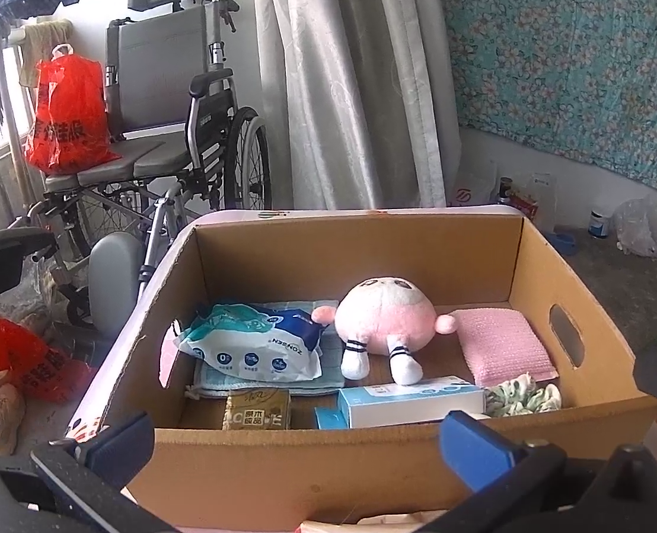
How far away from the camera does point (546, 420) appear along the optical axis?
0.751 feet

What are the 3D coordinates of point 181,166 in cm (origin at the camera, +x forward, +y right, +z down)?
(105.7, -36.8, -26.3)

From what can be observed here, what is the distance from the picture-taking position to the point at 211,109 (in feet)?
3.998

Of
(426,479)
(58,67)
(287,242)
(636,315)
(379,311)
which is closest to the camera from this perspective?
(426,479)

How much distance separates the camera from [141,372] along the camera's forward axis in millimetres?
311

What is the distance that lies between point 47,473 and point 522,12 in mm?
1825

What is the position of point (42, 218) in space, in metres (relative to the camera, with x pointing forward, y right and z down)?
(1.062, -0.809, -0.160)

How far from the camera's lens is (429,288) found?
1.709 ft

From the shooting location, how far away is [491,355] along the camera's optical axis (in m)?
0.404

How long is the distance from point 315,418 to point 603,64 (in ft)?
5.981

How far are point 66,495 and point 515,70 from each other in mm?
1801

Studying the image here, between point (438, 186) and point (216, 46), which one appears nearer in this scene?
point (438, 186)

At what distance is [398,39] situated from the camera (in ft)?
2.979

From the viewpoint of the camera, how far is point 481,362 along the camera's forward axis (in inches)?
15.78

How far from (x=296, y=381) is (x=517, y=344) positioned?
228mm

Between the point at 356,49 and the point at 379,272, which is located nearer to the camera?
the point at 379,272

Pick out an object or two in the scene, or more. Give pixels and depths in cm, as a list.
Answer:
- pink folded cloth (507, 349): 41.0 cm
- red bag (68, 115): 99.0 cm
- wheelchair (175, 156): 104.2 cm
- green-white scrunchie (525, 396): 35.0 cm
- pink plush toy (385, 319): 41.0 cm
- small brown packet (258, 410): 36.0 cm

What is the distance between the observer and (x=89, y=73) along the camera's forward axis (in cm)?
104.8
